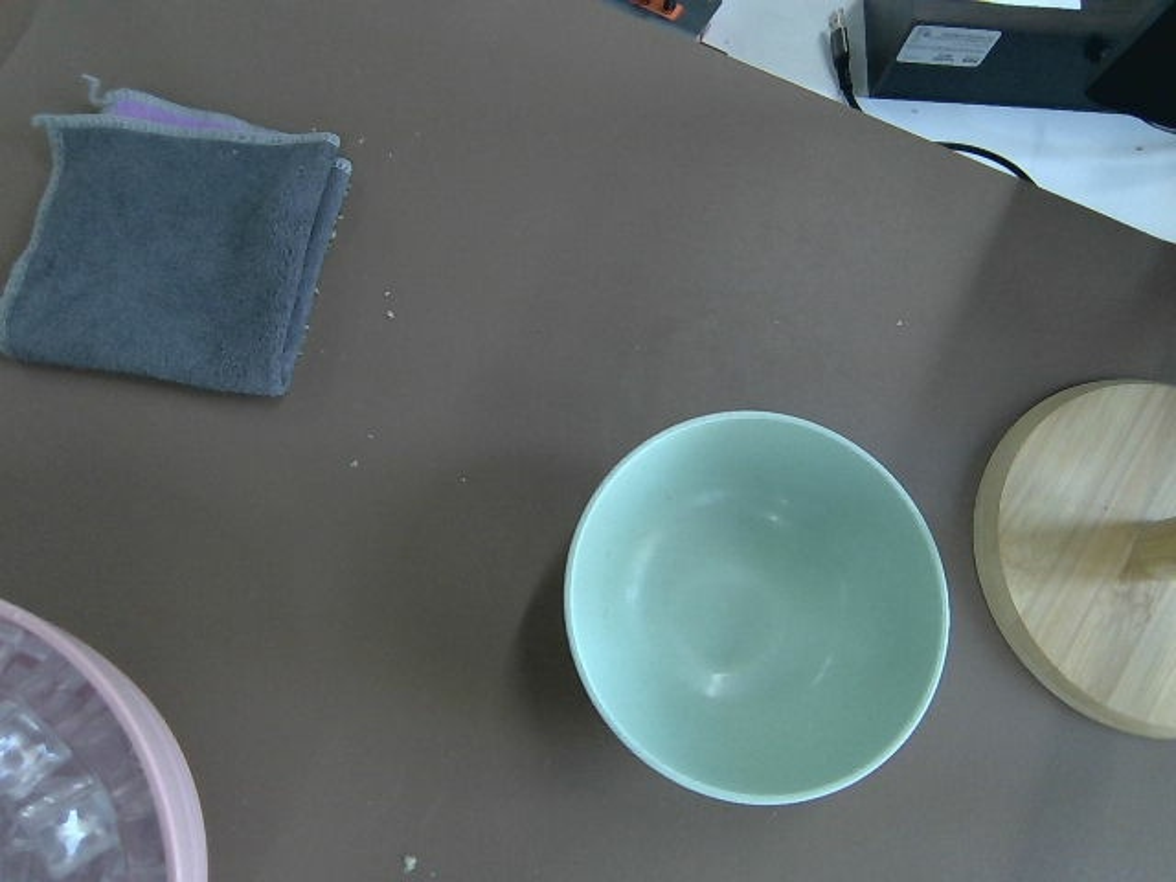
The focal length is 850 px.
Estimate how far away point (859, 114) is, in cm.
41.1
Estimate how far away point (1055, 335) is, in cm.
38.6
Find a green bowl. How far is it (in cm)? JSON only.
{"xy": [757, 587], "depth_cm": 34.3}
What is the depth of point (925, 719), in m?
0.342
